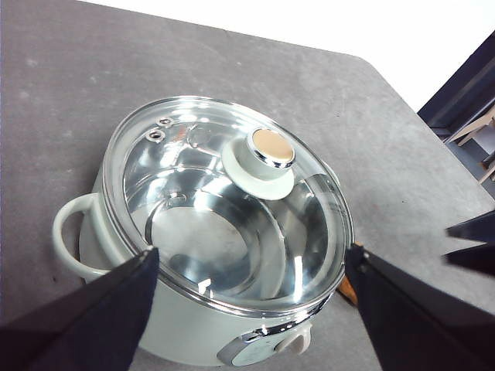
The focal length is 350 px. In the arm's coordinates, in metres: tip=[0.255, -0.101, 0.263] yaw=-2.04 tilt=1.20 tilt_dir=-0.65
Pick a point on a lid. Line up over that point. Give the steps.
Lid: at (223, 201)
Going straight down, the gripper lands: below the image
Error right in the image ≈ 0.050 m
Error up in the image ≈ 0.228 m
Image right, in the arm's axes = (cos(yaw), sin(yaw)) = (cos(-2.04), sin(-2.04)) = (-0.452, -0.892)
Image up, in the arm's axes = (-sin(yaw), cos(yaw)) = (0.892, -0.452)
Move = error right · image right + error up · image up = 0.050 · (-0.452, -0.892) + 0.228 · (0.892, -0.452) = (0.181, -0.148) m
Goal = tip + move = (0.255, -0.101) + (0.181, -0.148) = (0.436, -0.249) m
Length of the move = √(0.181² + (-0.148)²) = 0.234 m
Lined up already (within 0.02 m)? 0.234 ≥ 0.02, so no
